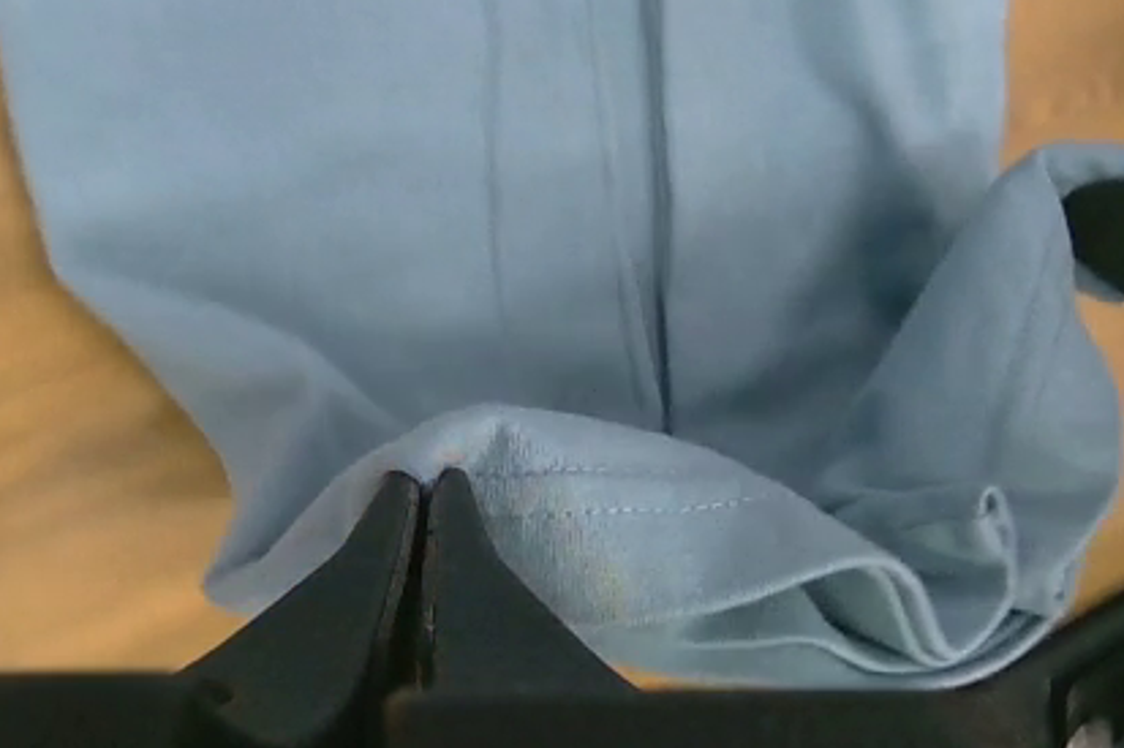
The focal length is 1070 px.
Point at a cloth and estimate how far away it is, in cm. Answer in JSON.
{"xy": [504, 66], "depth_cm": 23.6}
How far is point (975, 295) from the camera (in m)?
0.224
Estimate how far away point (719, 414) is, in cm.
27.3
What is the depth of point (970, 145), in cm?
29.3
